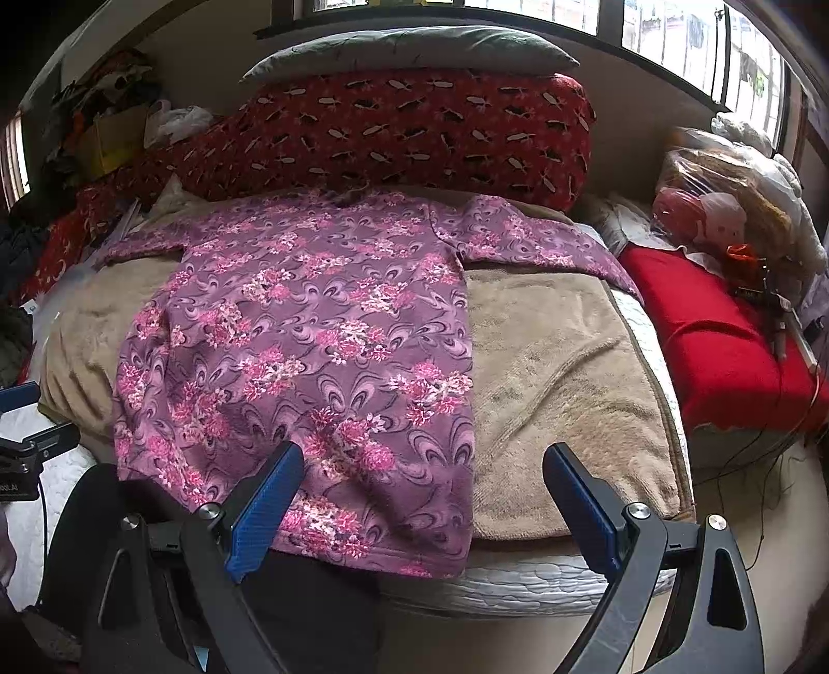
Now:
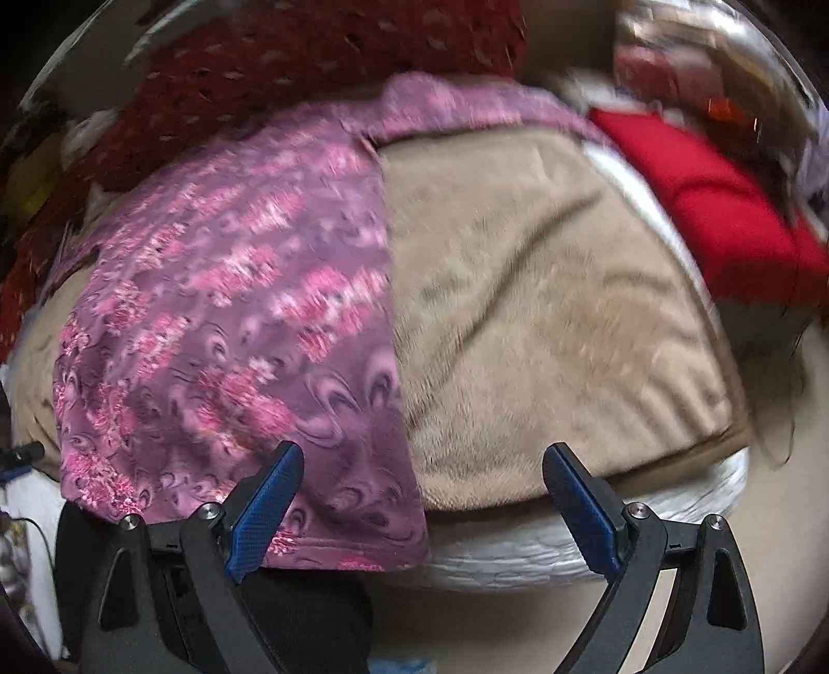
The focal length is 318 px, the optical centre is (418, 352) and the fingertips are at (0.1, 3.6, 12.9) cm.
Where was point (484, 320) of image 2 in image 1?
[527, 422]
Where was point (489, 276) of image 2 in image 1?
[535, 394]
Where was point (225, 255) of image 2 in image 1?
[338, 321]
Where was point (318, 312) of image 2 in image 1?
[423, 394]
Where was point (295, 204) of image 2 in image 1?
[398, 296]
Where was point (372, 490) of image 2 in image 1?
[443, 517]
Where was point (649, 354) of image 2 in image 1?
[628, 458]
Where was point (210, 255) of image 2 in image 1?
[322, 314]
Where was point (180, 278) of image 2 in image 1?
[291, 324]
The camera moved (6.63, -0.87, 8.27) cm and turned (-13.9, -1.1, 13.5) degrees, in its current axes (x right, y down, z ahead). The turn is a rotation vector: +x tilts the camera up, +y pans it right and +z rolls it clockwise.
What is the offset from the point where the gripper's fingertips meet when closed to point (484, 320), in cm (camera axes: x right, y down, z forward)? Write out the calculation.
In image 1: (527, 422)
Lens distortion: too large to triangulate
Depth: about 18.1 cm
Right of the camera = (x - centre x) * depth / focal length = (484 - 418) * 18.1 / 318 = 3.8 cm
Down from the camera = (y - centre y) * depth / focal length = (320 - 352) * 18.1 / 318 = -1.8 cm
Offset = (right, down, depth) - fingertips = (3.8, -1.8, 18.1) - (0.1, 3.6, 12.9) = (3.7, -5.4, 5.2) cm
Is that point where the fingertips would close? no
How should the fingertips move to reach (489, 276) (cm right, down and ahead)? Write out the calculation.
In image 1: (535, 394)
Lens distortion: too large to triangulate
Depth: about 18.9 cm
Right of the camera: about 4.4 cm
Down from the camera: about -4.7 cm
Offset = (right, down, depth) - fingertips = (4.4, -4.7, 18.9) - (0.1, 3.6, 12.9) = (4.3, -8.3, 6.0) cm
Is that point where the fingertips would close? no
